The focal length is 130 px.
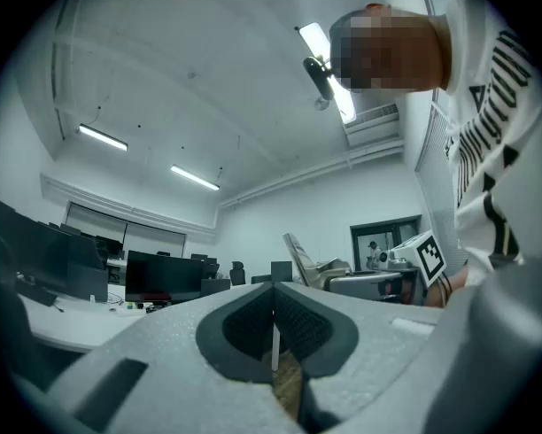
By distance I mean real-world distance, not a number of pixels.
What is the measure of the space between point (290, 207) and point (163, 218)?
3.36 m

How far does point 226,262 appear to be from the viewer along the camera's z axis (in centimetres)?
391.4

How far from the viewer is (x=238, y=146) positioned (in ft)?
8.87

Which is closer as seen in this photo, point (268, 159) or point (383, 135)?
point (383, 135)

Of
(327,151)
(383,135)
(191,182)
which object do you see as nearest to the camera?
(383,135)

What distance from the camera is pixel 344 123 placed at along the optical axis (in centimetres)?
139.2

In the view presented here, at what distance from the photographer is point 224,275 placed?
383.4cm

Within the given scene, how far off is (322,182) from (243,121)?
6.571 feet

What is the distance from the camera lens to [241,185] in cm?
408.0

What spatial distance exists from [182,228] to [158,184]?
153.0 centimetres

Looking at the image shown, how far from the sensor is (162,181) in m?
3.33

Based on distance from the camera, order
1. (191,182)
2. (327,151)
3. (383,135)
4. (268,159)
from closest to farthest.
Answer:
(383,135), (327,151), (268,159), (191,182)

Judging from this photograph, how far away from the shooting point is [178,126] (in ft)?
6.84

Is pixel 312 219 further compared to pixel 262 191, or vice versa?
pixel 262 191

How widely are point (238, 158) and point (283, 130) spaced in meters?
1.30

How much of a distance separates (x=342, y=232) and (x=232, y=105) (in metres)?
2.93

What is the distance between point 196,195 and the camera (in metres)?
4.17

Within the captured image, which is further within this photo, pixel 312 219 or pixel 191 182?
pixel 191 182

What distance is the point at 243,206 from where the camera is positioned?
4105mm

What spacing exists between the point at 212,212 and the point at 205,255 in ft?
5.03

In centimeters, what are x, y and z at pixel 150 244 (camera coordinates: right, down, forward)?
(-352.5, 81.1, 312.6)

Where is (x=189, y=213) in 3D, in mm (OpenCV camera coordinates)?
(-2637, -104, 3932)

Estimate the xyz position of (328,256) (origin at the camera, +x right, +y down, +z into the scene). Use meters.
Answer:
(1.041, 0.720, 2.272)
